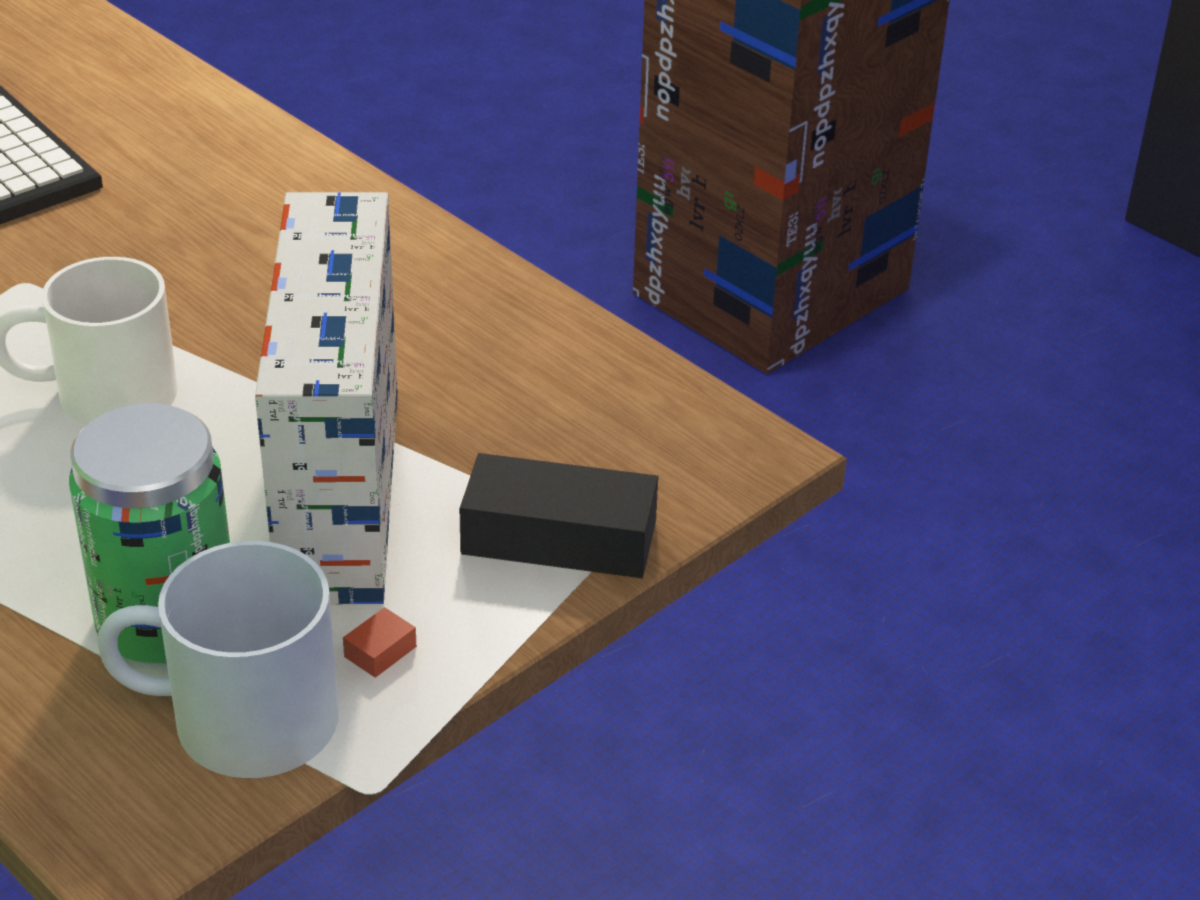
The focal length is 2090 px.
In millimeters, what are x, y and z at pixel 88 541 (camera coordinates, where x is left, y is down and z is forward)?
(271, 49, 1109)

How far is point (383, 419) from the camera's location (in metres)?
1.20

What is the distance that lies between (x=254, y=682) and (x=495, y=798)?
1238mm

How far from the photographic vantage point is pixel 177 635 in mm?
1050

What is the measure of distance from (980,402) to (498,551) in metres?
1.70

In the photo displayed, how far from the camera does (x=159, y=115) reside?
1.62 m

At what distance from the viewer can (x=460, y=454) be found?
4.289 ft

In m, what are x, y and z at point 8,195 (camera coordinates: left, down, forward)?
(0.424, -0.182, 1.497)

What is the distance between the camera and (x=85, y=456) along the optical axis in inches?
43.10

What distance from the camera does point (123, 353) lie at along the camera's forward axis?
1.28 m

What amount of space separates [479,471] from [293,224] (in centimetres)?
18.2

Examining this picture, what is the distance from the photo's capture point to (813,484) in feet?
4.27

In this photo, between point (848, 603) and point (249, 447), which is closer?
point (249, 447)

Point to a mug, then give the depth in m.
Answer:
(105,350), 1.280 m

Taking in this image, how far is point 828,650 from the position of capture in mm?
2449

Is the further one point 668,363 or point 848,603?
point 848,603

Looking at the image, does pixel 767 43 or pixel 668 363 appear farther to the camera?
pixel 767 43

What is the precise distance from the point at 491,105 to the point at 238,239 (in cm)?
196.5
